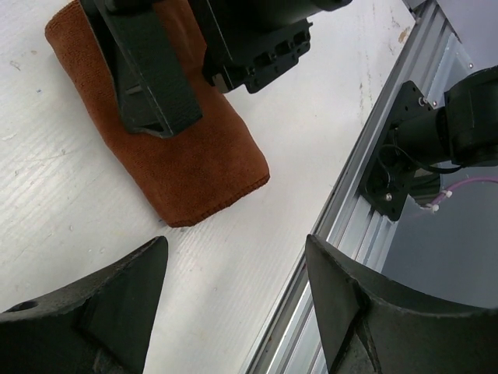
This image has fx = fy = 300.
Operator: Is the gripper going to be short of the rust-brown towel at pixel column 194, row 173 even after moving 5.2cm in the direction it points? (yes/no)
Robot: Yes.
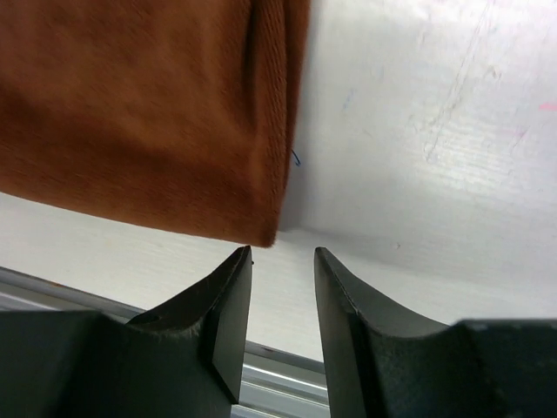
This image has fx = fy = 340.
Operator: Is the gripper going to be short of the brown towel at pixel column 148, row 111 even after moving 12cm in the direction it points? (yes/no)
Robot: No.
